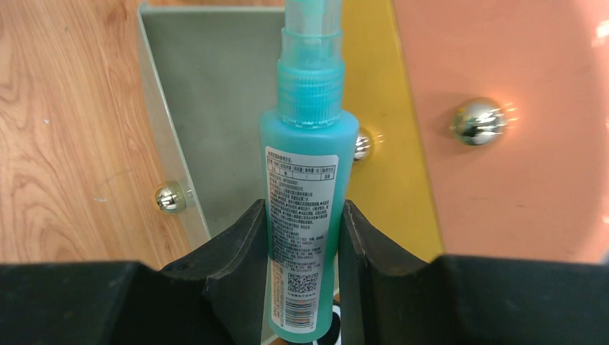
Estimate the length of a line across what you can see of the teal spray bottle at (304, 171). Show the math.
Real size ≈ 3.0 cm
Opposite edges: (263, 171), (350, 171)
Apparent size = 350 - 263 = 87 px
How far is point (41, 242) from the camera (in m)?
0.209
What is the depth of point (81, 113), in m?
0.225
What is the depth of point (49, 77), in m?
0.216
